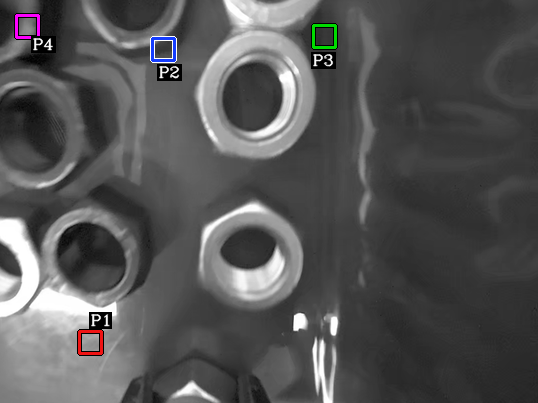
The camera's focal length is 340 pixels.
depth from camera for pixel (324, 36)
~8.0 cm.

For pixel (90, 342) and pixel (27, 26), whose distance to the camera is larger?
Pixel (90, 342).

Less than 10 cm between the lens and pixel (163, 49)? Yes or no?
Yes.

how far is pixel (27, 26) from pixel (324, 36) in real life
~6.3 cm.

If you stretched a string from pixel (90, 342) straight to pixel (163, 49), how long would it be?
~7.6 cm.

